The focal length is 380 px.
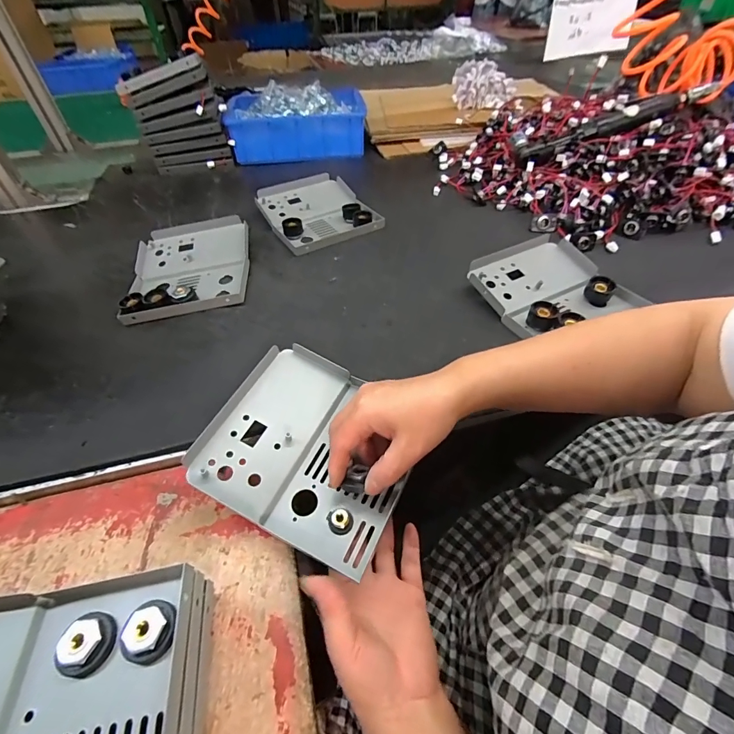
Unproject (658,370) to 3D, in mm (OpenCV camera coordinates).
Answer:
(211, 3, 276)

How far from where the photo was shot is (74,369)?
43.2 centimetres

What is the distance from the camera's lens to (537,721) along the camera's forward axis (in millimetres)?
174

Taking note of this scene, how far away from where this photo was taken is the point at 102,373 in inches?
16.68

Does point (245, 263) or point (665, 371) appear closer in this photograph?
point (665, 371)

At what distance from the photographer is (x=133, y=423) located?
37.3 centimetres

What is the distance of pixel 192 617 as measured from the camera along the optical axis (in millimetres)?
239

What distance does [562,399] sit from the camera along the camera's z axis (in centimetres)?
29.6

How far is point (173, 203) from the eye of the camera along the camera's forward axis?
2.392ft

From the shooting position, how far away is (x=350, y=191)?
2.184 ft

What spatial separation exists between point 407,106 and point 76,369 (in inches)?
39.42

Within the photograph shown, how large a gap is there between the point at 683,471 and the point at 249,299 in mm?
450

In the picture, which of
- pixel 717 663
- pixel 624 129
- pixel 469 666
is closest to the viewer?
pixel 717 663

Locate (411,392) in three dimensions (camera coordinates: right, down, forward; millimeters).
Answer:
(33, 19, 282)

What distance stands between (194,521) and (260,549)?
0.212 ft

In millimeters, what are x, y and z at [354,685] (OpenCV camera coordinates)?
(-8, 200, 240)

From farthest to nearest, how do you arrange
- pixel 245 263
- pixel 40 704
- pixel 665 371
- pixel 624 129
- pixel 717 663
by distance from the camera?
pixel 624 129
pixel 245 263
pixel 665 371
pixel 40 704
pixel 717 663

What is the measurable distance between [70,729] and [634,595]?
0.29 m

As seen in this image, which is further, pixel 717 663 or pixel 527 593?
pixel 527 593

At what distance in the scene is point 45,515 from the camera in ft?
1.08

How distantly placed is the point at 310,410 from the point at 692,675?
11.45 inches

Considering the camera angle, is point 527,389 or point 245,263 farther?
point 245,263

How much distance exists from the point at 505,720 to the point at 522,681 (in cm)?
1.9
